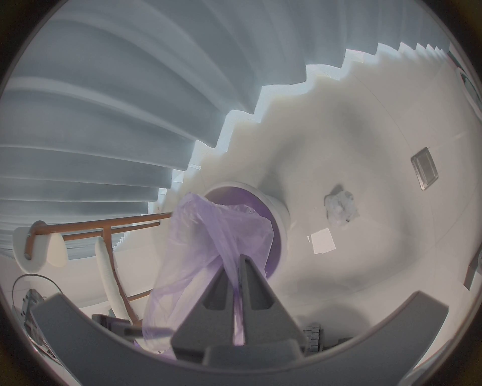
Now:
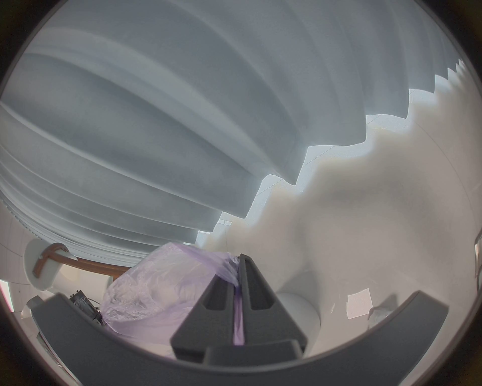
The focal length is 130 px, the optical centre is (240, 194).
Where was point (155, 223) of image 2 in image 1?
[133, 171]
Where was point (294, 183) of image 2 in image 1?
[252, 114]
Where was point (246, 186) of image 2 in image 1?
[215, 119]
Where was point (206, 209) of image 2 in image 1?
[181, 147]
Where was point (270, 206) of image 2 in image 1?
[236, 135]
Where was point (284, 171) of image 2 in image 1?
[245, 102]
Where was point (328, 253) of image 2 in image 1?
[284, 159]
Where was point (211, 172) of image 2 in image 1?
[188, 104]
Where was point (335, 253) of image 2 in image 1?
[288, 158]
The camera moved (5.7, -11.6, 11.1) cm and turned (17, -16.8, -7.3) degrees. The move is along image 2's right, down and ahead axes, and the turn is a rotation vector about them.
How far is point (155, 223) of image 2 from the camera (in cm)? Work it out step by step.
Match in image 1: (133, 171)
Lens distortion: too large to triangulate
Depth ≈ 49.6 cm
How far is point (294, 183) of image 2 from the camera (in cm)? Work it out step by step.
Match in image 1: (252, 114)
Lens distortion: too large to triangulate
Depth ≈ 35.9 cm
